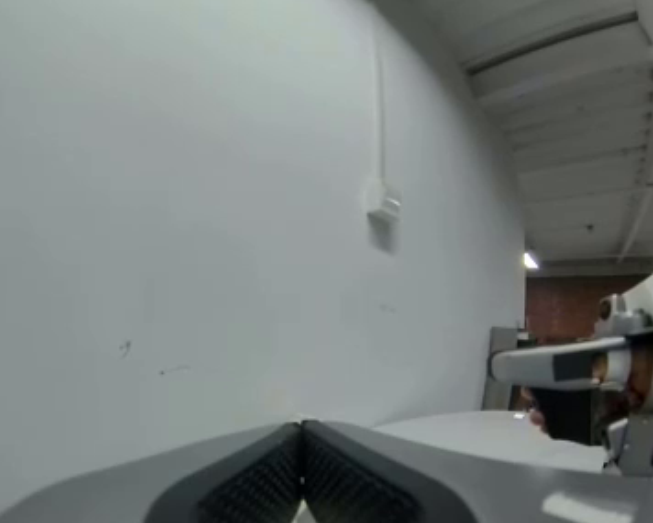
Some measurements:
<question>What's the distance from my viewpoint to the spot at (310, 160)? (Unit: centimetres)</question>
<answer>About 56.1 centimetres.</answer>
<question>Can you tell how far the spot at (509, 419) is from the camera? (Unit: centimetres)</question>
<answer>About 71.4 centimetres.</answer>
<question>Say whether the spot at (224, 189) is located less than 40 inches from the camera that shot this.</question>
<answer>Yes.</answer>
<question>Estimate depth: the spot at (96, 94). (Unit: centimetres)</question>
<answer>About 29.9 centimetres.</answer>
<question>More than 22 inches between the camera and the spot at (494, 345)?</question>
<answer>Yes.</answer>
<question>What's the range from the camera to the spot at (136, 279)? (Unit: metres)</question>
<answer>About 0.326 metres.</answer>
